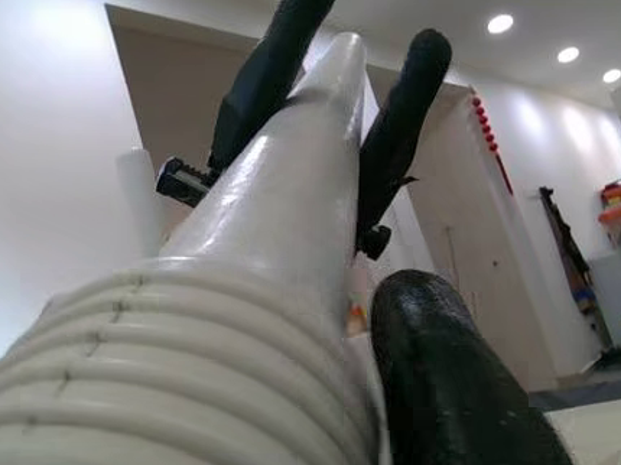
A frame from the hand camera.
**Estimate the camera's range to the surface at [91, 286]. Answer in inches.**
The surface at [91, 286] sits about 3.2 in away.

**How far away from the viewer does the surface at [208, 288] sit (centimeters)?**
7.8 cm, roughly.

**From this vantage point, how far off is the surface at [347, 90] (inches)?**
That's 7.8 in.

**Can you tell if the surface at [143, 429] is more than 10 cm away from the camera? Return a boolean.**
false

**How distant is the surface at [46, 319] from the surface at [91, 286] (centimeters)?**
0.7 cm

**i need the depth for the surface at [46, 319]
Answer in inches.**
I'd estimate 3.0 in.

